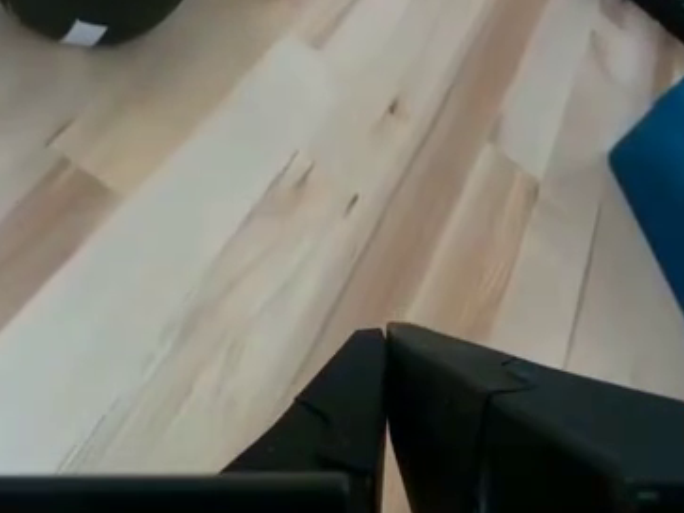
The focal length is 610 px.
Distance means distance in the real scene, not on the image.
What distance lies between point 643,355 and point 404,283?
0.16m

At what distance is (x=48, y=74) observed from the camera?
10.41 inches

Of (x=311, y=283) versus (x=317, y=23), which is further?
(x=317, y=23)

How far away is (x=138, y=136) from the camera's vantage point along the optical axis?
270 millimetres

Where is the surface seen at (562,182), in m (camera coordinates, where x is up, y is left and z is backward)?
(0.048, -0.143, -0.399)

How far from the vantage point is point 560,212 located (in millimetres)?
384

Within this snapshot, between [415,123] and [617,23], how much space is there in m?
0.31

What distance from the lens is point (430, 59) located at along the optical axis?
1.302 ft

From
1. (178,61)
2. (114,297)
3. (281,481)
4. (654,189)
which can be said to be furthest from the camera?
(654,189)

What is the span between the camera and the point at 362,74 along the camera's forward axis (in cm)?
35.9

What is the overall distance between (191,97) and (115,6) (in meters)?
0.06

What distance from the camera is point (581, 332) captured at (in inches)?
13.37

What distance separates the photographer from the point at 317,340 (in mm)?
263

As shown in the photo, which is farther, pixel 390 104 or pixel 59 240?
pixel 390 104

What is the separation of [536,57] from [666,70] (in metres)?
0.17

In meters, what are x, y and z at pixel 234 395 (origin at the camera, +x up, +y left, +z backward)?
(-0.053, 0.042, -0.235)

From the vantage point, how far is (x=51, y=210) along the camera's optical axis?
237 millimetres

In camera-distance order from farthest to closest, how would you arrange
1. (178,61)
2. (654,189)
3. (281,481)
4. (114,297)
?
1. (654,189)
2. (178,61)
3. (114,297)
4. (281,481)

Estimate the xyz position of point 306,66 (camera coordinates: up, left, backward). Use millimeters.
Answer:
(106, 20, -341)

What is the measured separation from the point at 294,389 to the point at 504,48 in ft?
1.04

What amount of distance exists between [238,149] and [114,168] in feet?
0.20

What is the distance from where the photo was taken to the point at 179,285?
0.808 ft

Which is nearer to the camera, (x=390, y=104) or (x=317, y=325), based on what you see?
(x=317, y=325)
